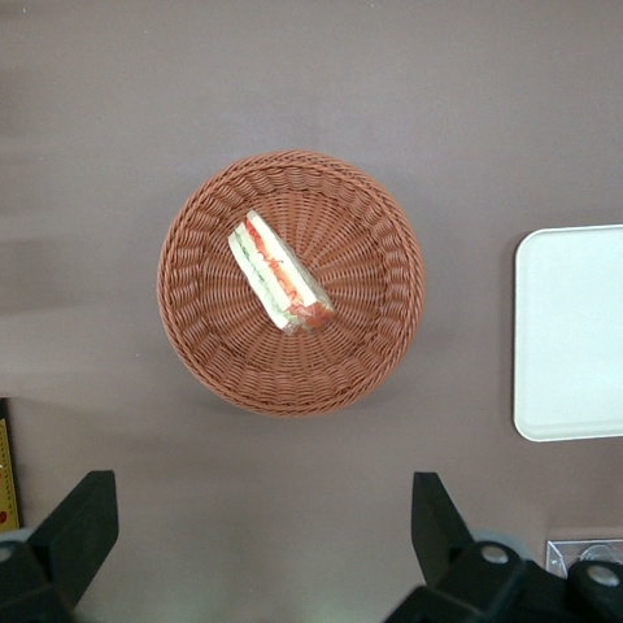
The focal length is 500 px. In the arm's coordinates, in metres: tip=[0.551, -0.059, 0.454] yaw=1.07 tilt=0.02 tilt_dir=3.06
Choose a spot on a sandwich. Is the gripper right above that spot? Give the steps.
Sandwich: pixel (282, 275)
Going straight down, the gripper lands at: (294, 323)
Offset right in the picture: about -0.012 m
Offset up in the picture: about 0.046 m
Picture right, in the arm's axes = (cos(yaw), sin(yaw)) = (cos(1.07), sin(1.07)) = (0.480, 0.877)
Picture up, in the arm's axes = (-sin(yaw), cos(yaw)) = (-0.877, 0.480)
Move = offset right * picture right + offset up * picture up = -0.012 * (0.480, 0.877) + 0.046 * (-0.877, 0.480) = (-0.046, 0.012) m
Target = tip + move = (0.551, -0.059) + (-0.046, 0.012) = (0.505, -0.047) m
Length of the move = sqrt((-0.046)^2 + 0.012^2) = 0.048 m
Lined up (within 0.02 m)? 0.048 >= 0.02, so no
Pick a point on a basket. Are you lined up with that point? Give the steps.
Basket: pixel (197, 342)
Going straight down, the gripper lands at: (294, 323)
Offset right in the picture: about -0.116 m
Offset up in the picture: about -0.035 m
Picture right, in the arm's axes = (cos(yaw), sin(yaw)) = (cos(1.07), sin(1.07)) = (0.480, 0.877)
Picture up, in the arm's axes = (-sin(yaw), cos(yaw)) = (-0.877, 0.480)
Move = offset right * picture right + offset up * picture up = -0.116 * (0.480, 0.877) + (-0.035) * (-0.877, 0.480) = (-0.025, -0.119) m
Target = tip + move = (0.551, -0.059) + (-0.025, -0.119) = (0.526, -0.178) m
Length of the move = sqrt((-0.025)^2 + (-0.119)^2) = 0.122 m
Lined up (within 0.02 m)? 0.122 >= 0.02, so no
